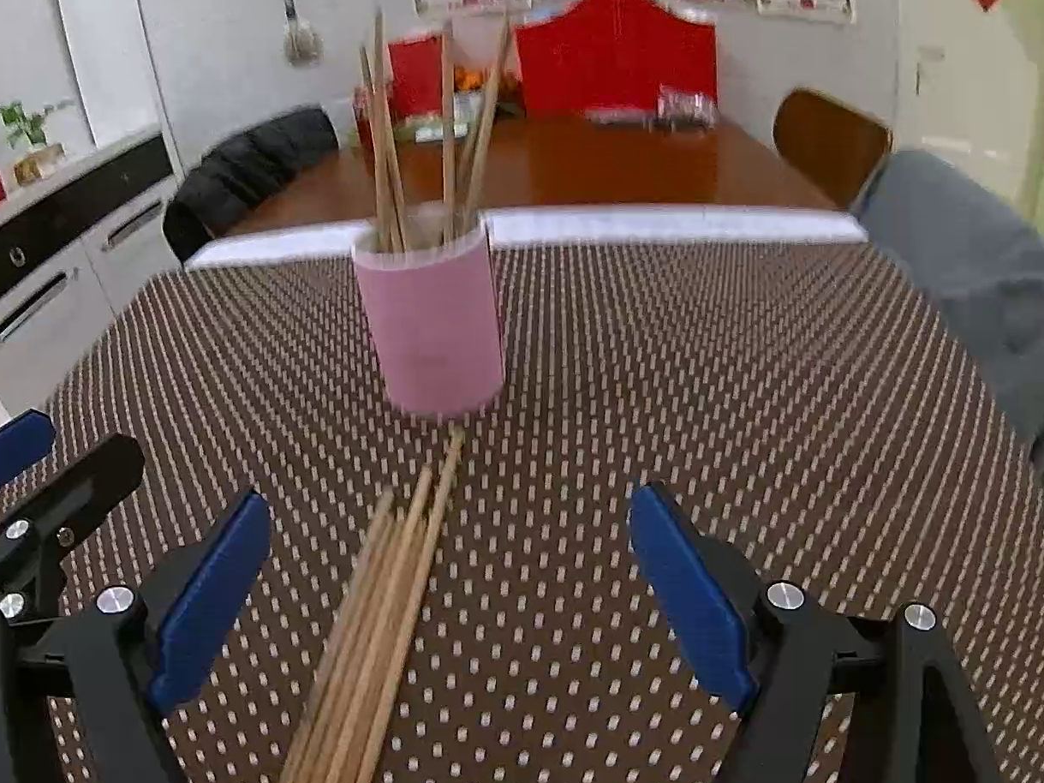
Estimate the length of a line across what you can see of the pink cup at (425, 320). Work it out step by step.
Real size ≈ 7.6 cm
Edge pixels: (369, 328), (497, 311)
Size in the image = √((497 - 369)² + (328 - 311)²) = 129 px
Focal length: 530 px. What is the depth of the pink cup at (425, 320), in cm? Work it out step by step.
Depth = focal length · real size / size in the image = 530 · 7.6 / 129 = 31.2 cm
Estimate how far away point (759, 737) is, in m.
0.043
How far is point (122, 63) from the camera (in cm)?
123.6
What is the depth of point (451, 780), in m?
0.156
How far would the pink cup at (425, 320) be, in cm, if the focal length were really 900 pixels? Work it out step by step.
Depth = focal length · real size / size in the image = 900 · 7.6 / 129 = 53.0 cm
